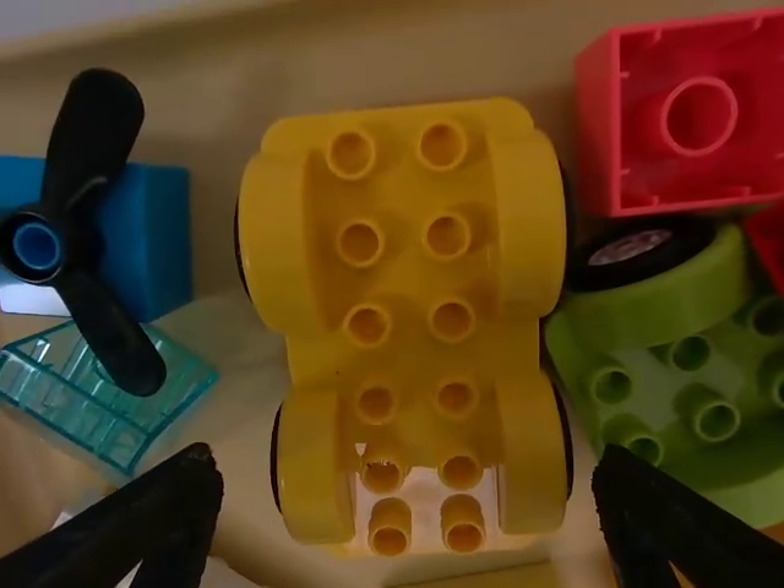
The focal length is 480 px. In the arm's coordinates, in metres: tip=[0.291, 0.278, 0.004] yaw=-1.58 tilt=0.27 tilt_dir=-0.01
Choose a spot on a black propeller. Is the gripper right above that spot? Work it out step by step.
Black propeller: pixel (92, 233)
Spot straight below the gripper: (404, 458)
Gap right in the image ~ -0.061 m
Gap up in the image ~ 0.046 m
Image right, in the arm's axes = (cos(yaw), sin(yaw)) = (cos(-1.58), sin(-1.58)) = (-0.009, -1.000)
Image up, in the arm's axes = (-sin(yaw), cos(yaw)) = (1.000, -0.009)
Move = gap right * image right + gap up * image up = -0.061 * (-0.009, -1.000) + 0.046 * (1.000, -0.009) = (0.047, 0.061) m
Target = tip + move = (0.291, 0.278) + (0.047, 0.061) = (0.338, 0.339) m
Distance to move = sqrt(0.047**2 + 0.061**2) = 0.077 m
Lined up (within 0.02 m)? 0.077 >= 0.02, so no
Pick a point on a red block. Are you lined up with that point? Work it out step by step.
Red block: pixel (698, 123)
Spot straight below the gripper: (404, 458)
Gap right in the image ~ 0.056 m
Gap up in the image ~ 0.067 m
Image right, in the arm's axes = (cos(yaw), sin(yaw)) = (cos(-1.58), sin(-1.58)) = (-0.009, -1.000)
Image up, in the arm's axes = (-sin(yaw), cos(yaw)) = (1.000, -0.009)
Move = gap right * image right + gap up * image up = 0.056 * (-0.009, -1.000) + 0.067 * (1.000, -0.009) = (0.066, -0.057) m
Target = tip + move = (0.291, 0.278) + (0.066, -0.057) = (0.357, 0.221) m
Distance to move = sqrt(0.066**2 + (-0.057)**2) = 0.087 m
Lined up (within 0.02 m)? 0.087 >= 0.02, so no
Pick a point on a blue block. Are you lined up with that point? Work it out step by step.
Blue block: pixel (159, 239)
Spot straight below the gripper: (404, 458)
Gap right in the image ~ -0.051 m
Gap up in the image ~ 0.046 m
Image right, in the arm's axes = (cos(yaw), sin(yaw)) = (cos(-1.58), sin(-1.58)) = (-0.009, -1.000)
Image up, in the arm's axes = (-sin(yaw), cos(yaw)) = (1.000, -0.009)
Move = gap right * image right + gap up * image up = -0.051 * (-0.009, -1.000) + 0.046 * (1.000, -0.009) = (0.046, 0.051) m
Target = tip + move = (0.291, 0.278) + (0.046, 0.051) = (0.337, 0.329) m
Distance to move = sqrt(0.046**2 + 0.051**2) = 0.069 m
Lined up (within 0.02 m)? 0.069 >= 0.02, so no
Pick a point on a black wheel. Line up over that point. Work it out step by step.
Black wheel: pixel (643, 251)
Spot straight below the gripper: (404, 458)
Gap right in the image ~ 0.046 m
Gap up in the image ~ 0.042 m
Image right, in the arm's axes = (cos(yaw), sin(yaw)) = (cos(-1.58), sin(-1.58)) = (-0.009, -1.000)
Image up, in the arm's axes = (-sin(yaw), cos(yaw)) = (1.000, -0.009)
Move = gap right * image right + gap up * image up = 0.046 * (-0.009, -1.000) + 0.042 * (1.000, -0.009) = (0.042, -0.046) m
Target = tip + move = (0.291, 0.278) + (0.042, -0.046) = (0.333, 0.232) m
Distance to move = sqrt(0.042**2 + (-0.046)**2) = 0.062 m
Lined up before the move (within 0.02 m)? 0.062 >= 0.02, so no
